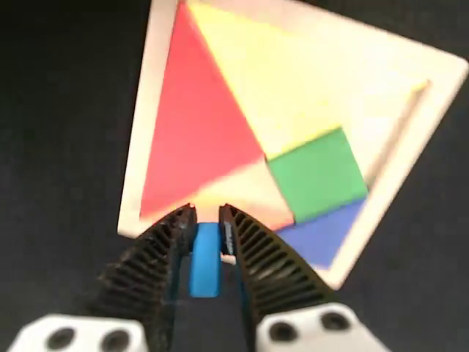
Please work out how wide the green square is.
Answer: 1.4 inches.
